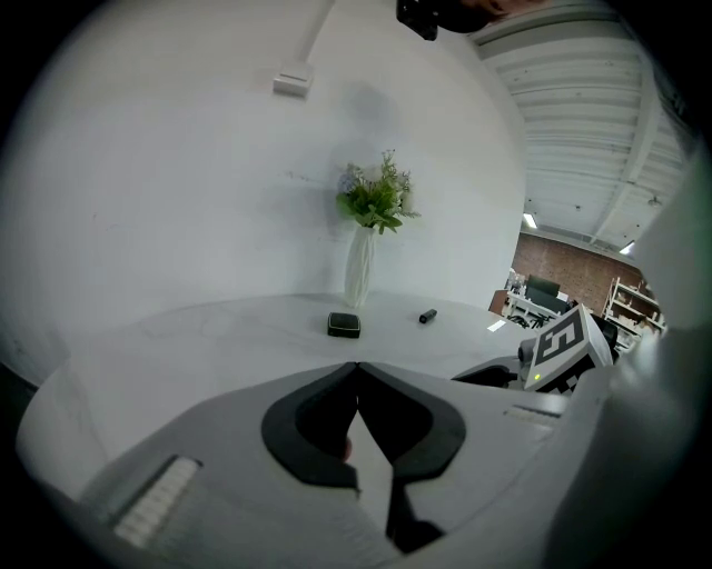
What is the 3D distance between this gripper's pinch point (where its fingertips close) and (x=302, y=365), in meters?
0.17

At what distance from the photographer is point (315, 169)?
0.37 meters

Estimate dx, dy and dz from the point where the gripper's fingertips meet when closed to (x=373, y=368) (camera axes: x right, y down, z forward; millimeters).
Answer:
(3, -1, -14)

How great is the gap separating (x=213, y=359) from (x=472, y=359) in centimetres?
47.3

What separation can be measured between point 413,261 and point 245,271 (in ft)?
1.85

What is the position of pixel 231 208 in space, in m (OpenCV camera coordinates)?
(-0.286, -0.176, 0.319)

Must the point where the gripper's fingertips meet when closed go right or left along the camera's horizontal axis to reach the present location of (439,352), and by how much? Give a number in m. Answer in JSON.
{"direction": "right", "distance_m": 0.166}

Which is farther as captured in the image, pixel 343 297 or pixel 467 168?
pixel 467 168

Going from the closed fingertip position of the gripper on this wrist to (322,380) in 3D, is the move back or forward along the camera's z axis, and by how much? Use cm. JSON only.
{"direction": "back", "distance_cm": 2.8}

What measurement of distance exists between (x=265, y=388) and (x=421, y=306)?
0.54 meters

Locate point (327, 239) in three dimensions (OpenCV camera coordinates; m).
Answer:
(-0.076, -0.123, 0.454)

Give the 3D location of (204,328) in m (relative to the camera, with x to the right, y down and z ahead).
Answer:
(-0.287, 0.086, 0.250)

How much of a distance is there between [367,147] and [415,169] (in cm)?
19.6

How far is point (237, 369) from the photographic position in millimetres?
195

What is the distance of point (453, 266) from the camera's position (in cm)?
77.0

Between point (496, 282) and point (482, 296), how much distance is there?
29.1 centimetres

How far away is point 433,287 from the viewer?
73.9 cm

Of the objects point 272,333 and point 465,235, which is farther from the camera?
point 465,235

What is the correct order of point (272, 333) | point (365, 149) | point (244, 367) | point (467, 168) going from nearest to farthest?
point (244, 367)
point (272, 333)
point (365, 149)
point (467, 168)

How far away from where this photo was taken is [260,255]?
1.267 feet

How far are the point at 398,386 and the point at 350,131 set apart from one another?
0.56 meters

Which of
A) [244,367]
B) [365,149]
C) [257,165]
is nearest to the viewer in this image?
[244,367]

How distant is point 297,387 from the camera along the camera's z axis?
0.07 m

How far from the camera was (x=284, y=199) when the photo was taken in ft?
1.21

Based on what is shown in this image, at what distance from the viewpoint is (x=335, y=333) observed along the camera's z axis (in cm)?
31.6

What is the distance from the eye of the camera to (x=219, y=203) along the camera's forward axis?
303 millimetres

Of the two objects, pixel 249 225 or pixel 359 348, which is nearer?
pixel 359 348
